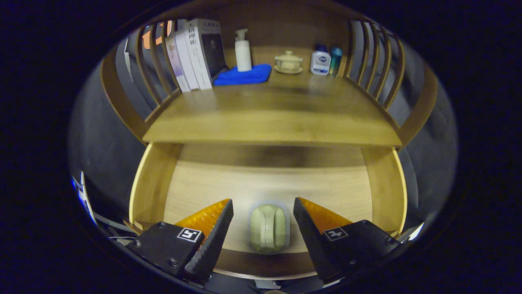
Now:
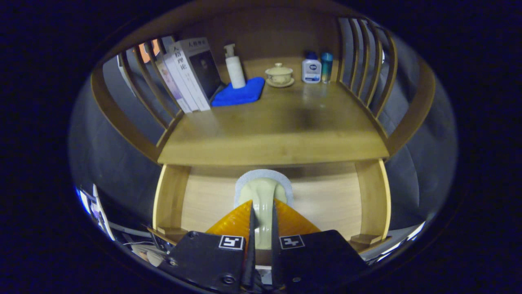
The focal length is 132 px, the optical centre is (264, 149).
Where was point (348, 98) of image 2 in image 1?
[356, 91]
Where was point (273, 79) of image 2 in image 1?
[282, 64]
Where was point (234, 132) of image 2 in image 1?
[238, 108]
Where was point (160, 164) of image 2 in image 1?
[145, 142]
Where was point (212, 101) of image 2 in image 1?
[214, 80]
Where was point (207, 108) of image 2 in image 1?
[208, 87]
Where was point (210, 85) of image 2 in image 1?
[214, 66]
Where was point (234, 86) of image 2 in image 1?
[239, 69]
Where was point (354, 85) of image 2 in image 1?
[363, 79]
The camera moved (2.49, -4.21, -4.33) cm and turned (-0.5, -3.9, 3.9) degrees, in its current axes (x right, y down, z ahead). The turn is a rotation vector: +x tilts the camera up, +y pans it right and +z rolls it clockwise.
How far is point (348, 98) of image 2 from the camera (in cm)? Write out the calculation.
In image 1: (356, 91)
Lens distortion: too large to triangulate
Depth ≈ 29.6 cm
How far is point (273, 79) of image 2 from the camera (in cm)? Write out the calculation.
In image 1: (282, 64)
Lens distortion: too large to triangulate
Depth ≈ 32.7 cm
